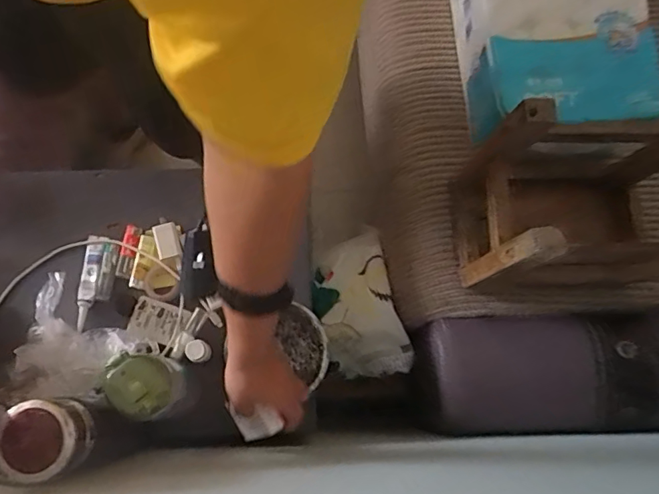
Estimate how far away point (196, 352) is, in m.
0.683
